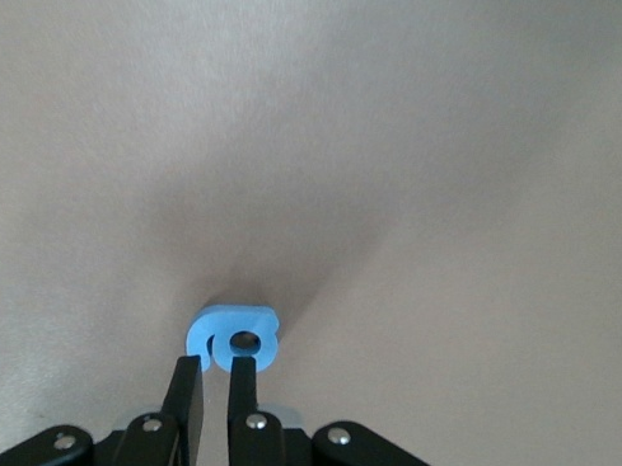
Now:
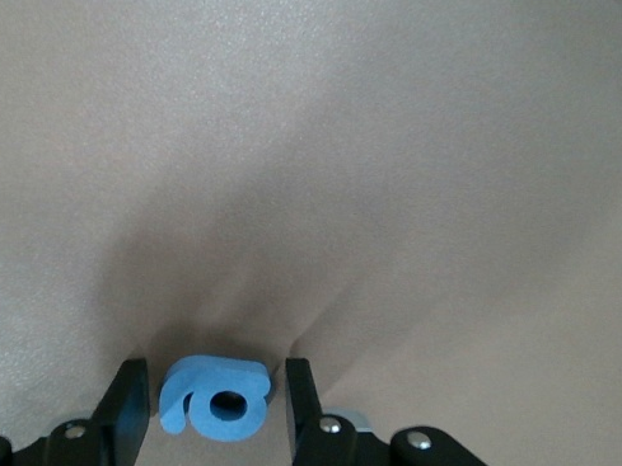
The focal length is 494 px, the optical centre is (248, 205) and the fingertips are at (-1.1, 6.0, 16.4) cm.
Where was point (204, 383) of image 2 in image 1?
[222, 326]
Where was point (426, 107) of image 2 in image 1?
[388, 75]
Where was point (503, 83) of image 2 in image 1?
[451, 48]
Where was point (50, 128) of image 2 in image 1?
[73, 126]
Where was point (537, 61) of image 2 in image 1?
[479, 27]
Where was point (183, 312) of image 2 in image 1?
[203, 273]
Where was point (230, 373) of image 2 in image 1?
[244, 317]
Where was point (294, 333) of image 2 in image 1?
[296, 278]
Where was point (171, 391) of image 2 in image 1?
[195, 335]
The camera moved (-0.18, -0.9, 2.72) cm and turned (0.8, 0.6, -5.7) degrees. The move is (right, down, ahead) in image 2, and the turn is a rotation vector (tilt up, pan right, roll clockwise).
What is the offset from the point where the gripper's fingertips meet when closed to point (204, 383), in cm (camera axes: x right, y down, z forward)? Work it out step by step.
Match in image 1: (222, 326)
Lens distortion: small
Corrected for the turn = (222, 326) rotated by (-0.8, -0.6, 5.7) degrees = (204, 330)
Disparity in y = 330 − 383 = -53 px
Pixels from centre = 330 − 205 = 125 px
Depth = (focal length × move down − pixels from centre × move ahead) ÷ disparity = (494 × (-0.9) − 125 × 2.72) ÷ (-53) = (-444.6 − 340) ÷ (-53) = -784.6 ÷ (-53) = 14.8 cm
Right of the camera = (x − centre x) × depth ÷ focal length = (204 − 248) × 14.8 ÷ 494 = -1.3 cm
Down from the camera = (y − centre y) × depth ÷ focal length = (383 − 205) × 14.8 ÷ 494 = 5.3 cm
Offset = (right, down, depth) − fingertips = (-1.3, 5.3, 14.8) − (-1.1, 6.0, 16.4) = (-0.2, -0.7, -1.6) cm
Between the fingers? yes
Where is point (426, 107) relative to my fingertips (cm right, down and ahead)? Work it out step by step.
Match in image 1: (388, 75)
Lens distortion: small
Corrected for the turn = (388, 75) rotated by (-0.8, -0.6, 5.7) degrees = (394, 97)
Disparity in x = 394 − 426 = -32 px
Pixels from centre = 394 − 248 = 146 px
Depth = (focal length × move right − pixels from centre × move ahead) ÷ disparity = (494 × (-0.18) − 146 × 2.72) ÷ (-32) = (-88.92 − 397.12) ÷ (-32) = -486.04 ÷ (-32) = 15.2 cm
Right of the camera = (x − centre x) × depth ÷ focal length = (426 − 248) × 15.2 ÷ 494 = 5.5 cm
Down from the camera = (y − centre y) × depth ÷ focal length = (107 − 205) × 15.2 ÷ 494 = -3.0 cm
Offset = (right, down, depth) − fingertips = (5.5, -3.0, 15.2) − (-1.1, 6.0, 16.4) = (6.6, -9.0, -1.2) cm
Between the fingers? no
